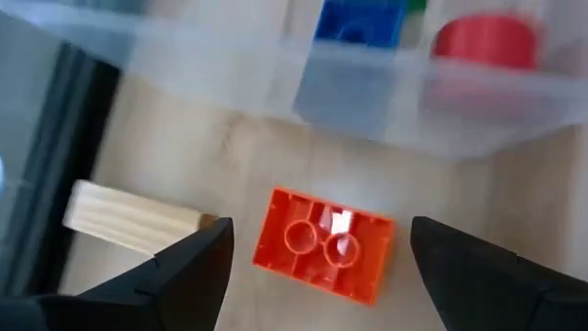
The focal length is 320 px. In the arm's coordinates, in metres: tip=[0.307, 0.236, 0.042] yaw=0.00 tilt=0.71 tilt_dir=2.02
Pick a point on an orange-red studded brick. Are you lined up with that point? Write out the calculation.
Orange-red studded brick: at (321, 245)
Where the gripper would land if it went straight down: (331, 236)
Gap right in the picture ≈ -0.004 m
Gap up in the picture ≈ -0.003 m
Picture right, in the arm's axes = (cos(yaw), sin(yaw)) = (cos(0.00), sin(0.00)) = (1.000, 0.000)
Picture up, in the arm's axes = (-sin(yaw), cos(yaw)) = (0.000, 1.000)
Move = gap right · picture right + gap up · picture up = -0.004 · (1.000, 0.000) + (-0.003) · (0.000, 1.000) = (-0.004, -0.003) m
Target = tip + move = (0.307, 0.236) + (-0.004, -0.003) = (0.303, 0.233) m
Distance to move = √((-0.004)² + (-0.003)²) = 0.005 m
Lined up (within 0.02 m)? 0.005 < 0.02, so yes
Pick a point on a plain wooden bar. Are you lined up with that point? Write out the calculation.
Plain wooden bar: at (134, 215)
Where the gripper would land if it went straight down: (331, 236)
Gap right in the picture ≈ -0.096 m
Gap up in the picture ≈ 0.013 m
Picture right, in the arm's axes = (cos(yaw), sin(yaw)) = (cos(0.00), sin(0.00)) = (1.000, 0.000)
Picture up, in the arm's axes = (-sin(yaw), cos(yaw)) = (0.000, 1.000)
Move = gap right · picture right + gap up · picture up = -0.096 · (1.000, 0.000) + 0.013 · (0.000, 1.000) = (-0.096, 0.013) m
Target = tip + move = (0.307, 0.236) + (-0.096, 0.013) = (0.211, 0.249) m
Distance to move = √((-0.096)² + 0.013²) = 0.097 m
Lined up (within 0.02 m)? 0.097 ≥ 0.02, so no
